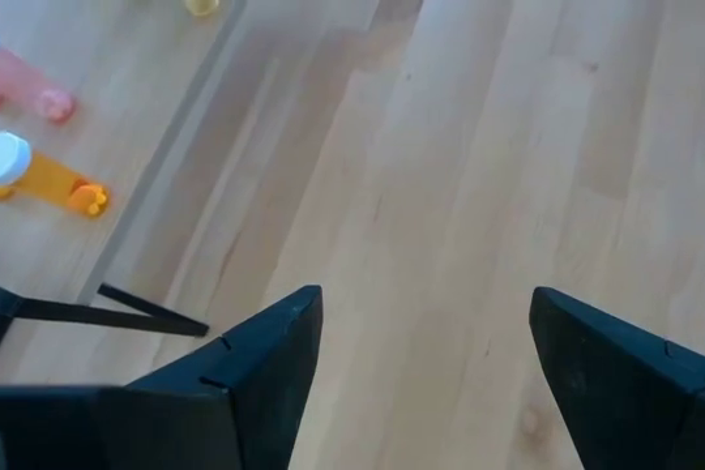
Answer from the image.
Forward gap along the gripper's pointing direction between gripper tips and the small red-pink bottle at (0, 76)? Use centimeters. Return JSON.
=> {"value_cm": 16.5}
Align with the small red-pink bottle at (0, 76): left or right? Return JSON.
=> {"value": "left"}
